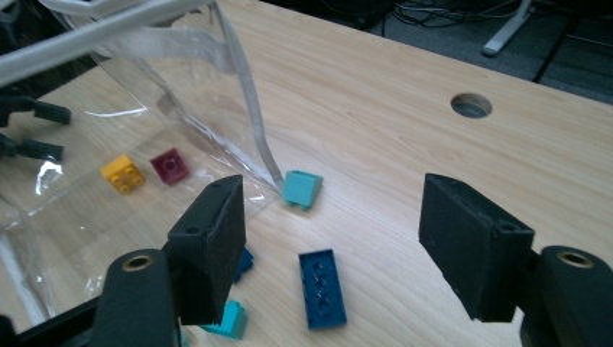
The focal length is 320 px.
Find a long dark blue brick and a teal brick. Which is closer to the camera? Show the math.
Long dark blue brick: pixel (321, 288), depth ≈ 26.8 cm
Teal brick: pixel (301, 190), depth ≈ 31.5 cm
Depths: 26.8 < 31.5
Closer to the camera: long dark blue brick
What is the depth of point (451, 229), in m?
0.083
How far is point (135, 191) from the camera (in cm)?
36.0
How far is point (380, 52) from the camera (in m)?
0.487
